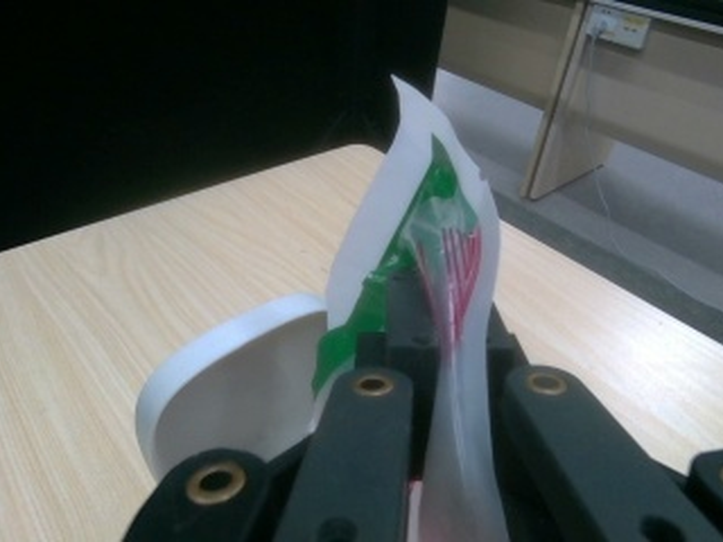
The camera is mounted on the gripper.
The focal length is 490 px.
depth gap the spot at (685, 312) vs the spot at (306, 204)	92.1 cm
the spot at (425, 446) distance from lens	7.9 cm
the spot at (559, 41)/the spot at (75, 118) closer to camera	the spot at (75, 118)
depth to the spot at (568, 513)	5.0 cm
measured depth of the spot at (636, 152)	226.6 cm
